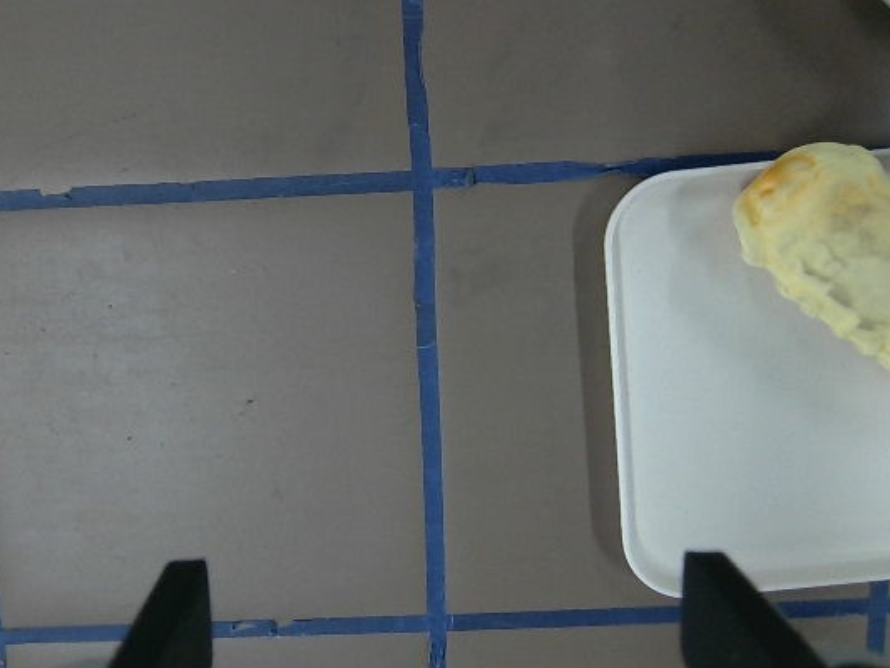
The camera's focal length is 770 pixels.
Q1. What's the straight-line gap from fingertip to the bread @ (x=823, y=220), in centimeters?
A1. 26.7 cm.

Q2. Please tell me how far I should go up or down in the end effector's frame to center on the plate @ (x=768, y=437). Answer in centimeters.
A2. Down: 3.9 cm.

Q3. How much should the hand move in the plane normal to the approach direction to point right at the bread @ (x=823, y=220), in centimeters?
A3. Right: 17.9 cm / up: 7.3 cm.

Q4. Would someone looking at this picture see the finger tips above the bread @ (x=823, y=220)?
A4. No.

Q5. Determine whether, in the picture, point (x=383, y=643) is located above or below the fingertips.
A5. Below.

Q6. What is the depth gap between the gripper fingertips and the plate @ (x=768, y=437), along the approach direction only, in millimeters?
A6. 235 mm.

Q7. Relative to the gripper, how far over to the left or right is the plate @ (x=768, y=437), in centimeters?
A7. Right: 18.6 cm.

